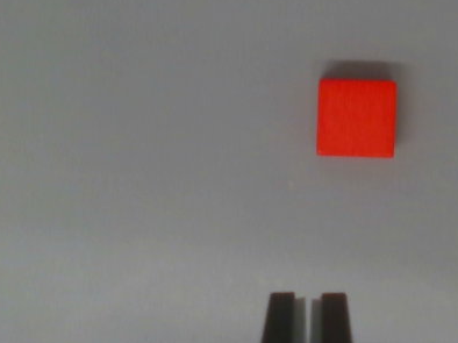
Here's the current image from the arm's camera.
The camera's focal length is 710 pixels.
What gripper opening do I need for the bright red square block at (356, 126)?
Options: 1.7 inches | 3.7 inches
1.7 inches
